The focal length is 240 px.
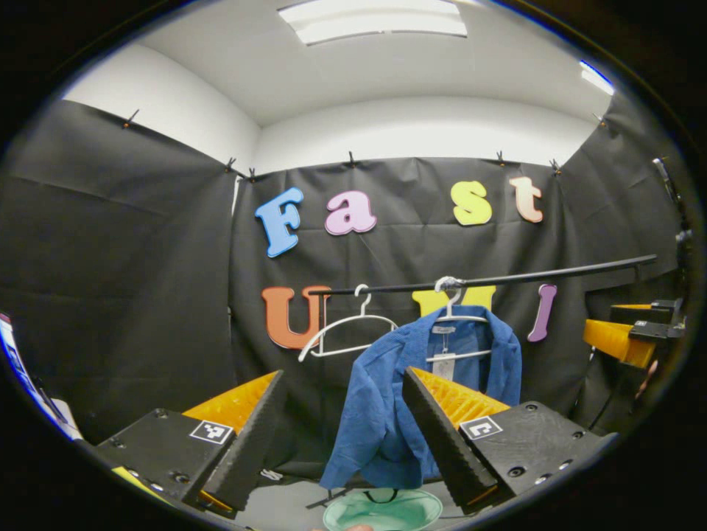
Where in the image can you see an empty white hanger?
(349,332)

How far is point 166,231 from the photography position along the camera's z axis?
2.268 ft

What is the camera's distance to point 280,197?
1.06m

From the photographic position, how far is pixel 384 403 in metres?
0.37

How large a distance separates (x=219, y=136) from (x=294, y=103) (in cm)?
94.9

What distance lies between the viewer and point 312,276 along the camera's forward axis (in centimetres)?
95.6

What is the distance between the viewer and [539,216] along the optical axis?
31.68 inches

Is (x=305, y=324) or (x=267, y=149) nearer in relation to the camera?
(x=305, y=324)

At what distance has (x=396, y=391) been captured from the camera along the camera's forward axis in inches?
15.13

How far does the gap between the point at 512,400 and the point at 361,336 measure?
2.064ft

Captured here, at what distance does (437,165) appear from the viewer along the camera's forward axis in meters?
1.01

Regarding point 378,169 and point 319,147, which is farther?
point 319,147

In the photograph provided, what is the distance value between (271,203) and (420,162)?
2.523 ft

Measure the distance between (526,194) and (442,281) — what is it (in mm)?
876

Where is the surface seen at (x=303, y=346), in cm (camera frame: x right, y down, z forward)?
(-20.2, 37.4, 88.4)

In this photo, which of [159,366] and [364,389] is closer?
[364,389]

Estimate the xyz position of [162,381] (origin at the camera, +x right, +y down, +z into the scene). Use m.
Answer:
(-0.653, 0.452, 0.505)

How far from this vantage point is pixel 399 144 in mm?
1718
